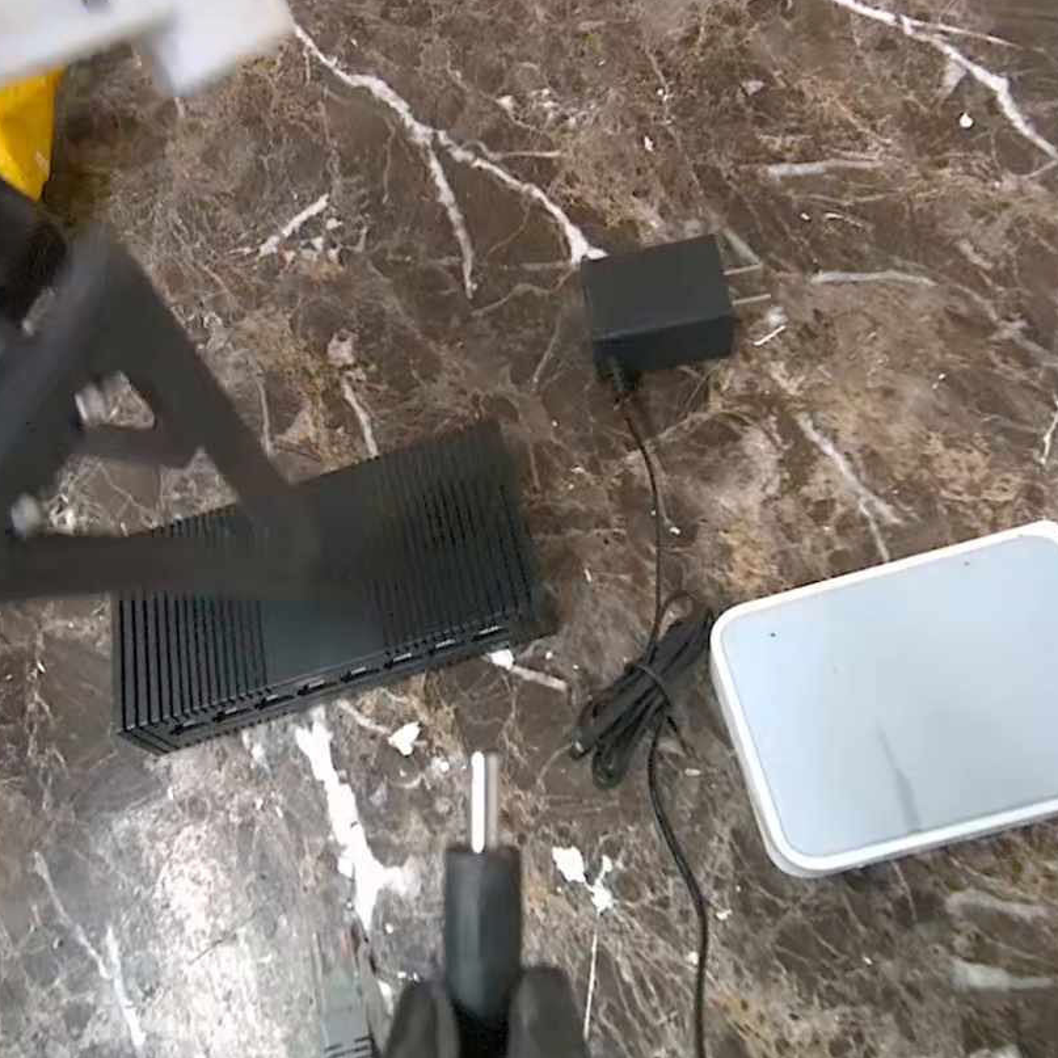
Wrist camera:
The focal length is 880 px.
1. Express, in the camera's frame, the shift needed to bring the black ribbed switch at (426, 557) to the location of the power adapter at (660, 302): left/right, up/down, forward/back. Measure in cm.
right by 7.8, up by 8.1, forward by 2.4
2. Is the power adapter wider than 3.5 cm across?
yes
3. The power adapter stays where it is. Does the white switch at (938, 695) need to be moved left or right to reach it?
left
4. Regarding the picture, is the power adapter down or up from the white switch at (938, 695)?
up
